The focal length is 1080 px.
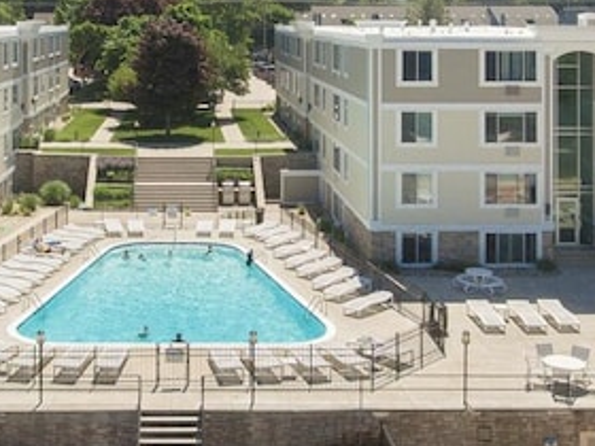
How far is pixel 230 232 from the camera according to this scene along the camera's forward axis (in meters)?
31.3

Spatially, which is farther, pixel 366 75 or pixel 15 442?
pixel 366 75

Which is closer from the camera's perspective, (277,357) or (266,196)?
(277,357)

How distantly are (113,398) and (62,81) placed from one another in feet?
118

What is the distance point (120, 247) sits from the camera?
2961 cm

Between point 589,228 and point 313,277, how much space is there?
7.62 m

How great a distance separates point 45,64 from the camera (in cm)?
4562

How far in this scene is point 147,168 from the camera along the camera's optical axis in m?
37.1

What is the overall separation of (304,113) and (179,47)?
20.4ft

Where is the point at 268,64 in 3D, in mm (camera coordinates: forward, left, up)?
(73333, 1955, 10696)

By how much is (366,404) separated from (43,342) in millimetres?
6136

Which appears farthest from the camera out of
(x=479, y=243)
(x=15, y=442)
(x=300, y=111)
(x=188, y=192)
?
(x=300, y=111)

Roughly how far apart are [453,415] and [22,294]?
35.9ft

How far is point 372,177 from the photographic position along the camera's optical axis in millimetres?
27702

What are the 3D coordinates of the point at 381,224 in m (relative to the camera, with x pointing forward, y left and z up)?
(27.51, -2.06, -0.02)

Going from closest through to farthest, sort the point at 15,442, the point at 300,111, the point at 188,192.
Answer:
the point at 15,442
the point at 188,192
the point at 300,111

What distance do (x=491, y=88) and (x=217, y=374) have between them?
12.9 m

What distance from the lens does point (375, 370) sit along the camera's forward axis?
18.9 metres

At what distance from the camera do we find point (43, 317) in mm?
22758

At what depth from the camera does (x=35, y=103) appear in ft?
138

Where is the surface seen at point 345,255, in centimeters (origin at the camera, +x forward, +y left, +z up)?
(2833, -120, -85)

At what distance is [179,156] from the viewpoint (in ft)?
125

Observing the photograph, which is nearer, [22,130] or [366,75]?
[366,75]
